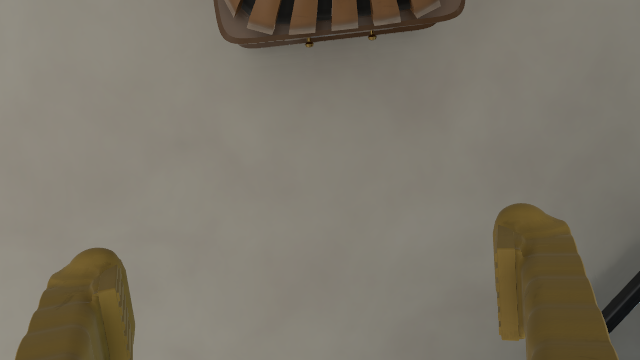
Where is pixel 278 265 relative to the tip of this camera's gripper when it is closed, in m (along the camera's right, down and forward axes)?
(-0.114, 0.204, 1.407)

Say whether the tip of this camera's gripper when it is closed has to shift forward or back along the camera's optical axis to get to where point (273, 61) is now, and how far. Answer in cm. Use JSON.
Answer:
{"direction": "forward", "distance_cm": 129.8}

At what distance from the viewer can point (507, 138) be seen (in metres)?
1.580

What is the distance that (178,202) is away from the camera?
1598 millimetres

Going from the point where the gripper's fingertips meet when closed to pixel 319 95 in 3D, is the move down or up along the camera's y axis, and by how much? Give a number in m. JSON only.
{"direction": "up", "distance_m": 0.263}

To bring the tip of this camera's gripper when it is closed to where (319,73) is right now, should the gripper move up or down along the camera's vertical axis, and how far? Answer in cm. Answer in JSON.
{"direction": "up", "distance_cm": 31.9}

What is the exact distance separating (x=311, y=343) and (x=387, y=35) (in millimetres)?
893

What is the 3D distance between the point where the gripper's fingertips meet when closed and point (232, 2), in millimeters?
977

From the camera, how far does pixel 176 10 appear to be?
1499 millimetres

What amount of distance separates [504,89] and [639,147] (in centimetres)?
41.3

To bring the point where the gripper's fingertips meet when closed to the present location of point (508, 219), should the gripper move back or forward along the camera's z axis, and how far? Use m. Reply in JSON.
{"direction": "back", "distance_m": 0.020}

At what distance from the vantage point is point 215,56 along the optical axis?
152.3 cm

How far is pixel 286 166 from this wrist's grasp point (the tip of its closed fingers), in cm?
135.8

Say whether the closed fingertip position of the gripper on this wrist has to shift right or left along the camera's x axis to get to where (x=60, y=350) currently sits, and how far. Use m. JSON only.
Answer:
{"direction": "left", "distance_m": 0.065}

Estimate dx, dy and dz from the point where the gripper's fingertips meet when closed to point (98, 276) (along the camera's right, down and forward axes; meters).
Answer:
(-0.075, -0.003, -0.026)

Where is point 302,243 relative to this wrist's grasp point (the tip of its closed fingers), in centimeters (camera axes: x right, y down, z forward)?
(-4.6, 14.1, 139.6)

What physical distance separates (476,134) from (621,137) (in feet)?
1.308

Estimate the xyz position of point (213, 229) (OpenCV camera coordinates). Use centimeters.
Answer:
(-29.6, 13.8, 161.4)

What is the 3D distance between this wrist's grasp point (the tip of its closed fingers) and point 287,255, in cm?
141.6

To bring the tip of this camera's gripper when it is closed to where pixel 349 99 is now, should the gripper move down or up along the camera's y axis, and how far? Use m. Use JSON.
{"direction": "up", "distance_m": 0.253}
